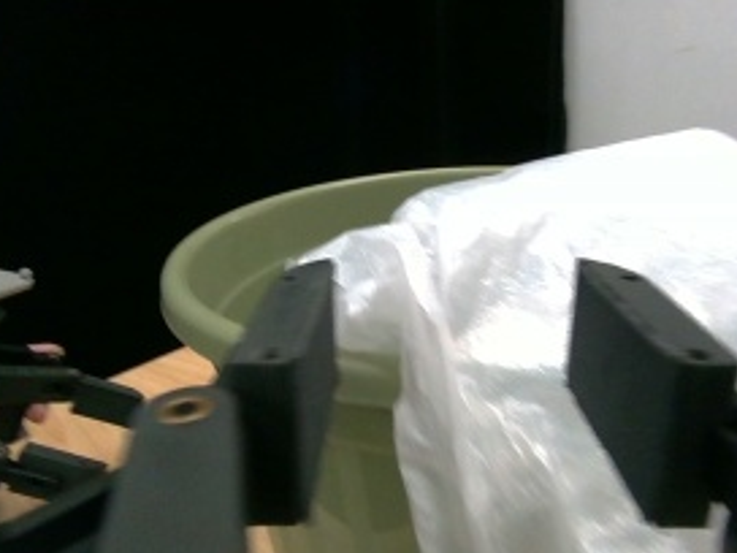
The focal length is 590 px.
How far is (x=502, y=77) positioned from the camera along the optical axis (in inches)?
62.48

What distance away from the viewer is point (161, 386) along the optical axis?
522 mm

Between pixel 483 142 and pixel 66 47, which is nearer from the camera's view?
pixel 66 47

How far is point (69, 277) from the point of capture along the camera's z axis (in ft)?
3.797

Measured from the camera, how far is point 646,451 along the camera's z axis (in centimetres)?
7.8

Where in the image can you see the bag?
(643, 261)

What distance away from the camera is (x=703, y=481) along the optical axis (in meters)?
0.074

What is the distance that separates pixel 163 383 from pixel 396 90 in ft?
4.089

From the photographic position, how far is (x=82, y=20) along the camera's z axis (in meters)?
1.069

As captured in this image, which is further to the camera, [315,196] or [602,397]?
[315,196]

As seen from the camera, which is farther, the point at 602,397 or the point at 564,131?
the point at 564,131

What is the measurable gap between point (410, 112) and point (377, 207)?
136.8 centimetres

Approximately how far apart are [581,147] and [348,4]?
2.956 feet

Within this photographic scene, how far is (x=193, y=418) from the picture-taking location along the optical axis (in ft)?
0.227

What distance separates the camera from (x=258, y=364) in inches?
2.91

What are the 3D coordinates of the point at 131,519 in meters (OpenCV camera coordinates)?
(-0.021, 0.022, 0.055)

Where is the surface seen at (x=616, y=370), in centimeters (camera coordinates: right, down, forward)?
(3.7, 1.4, 8.6)

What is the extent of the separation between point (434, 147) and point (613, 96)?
61.5 centimetres
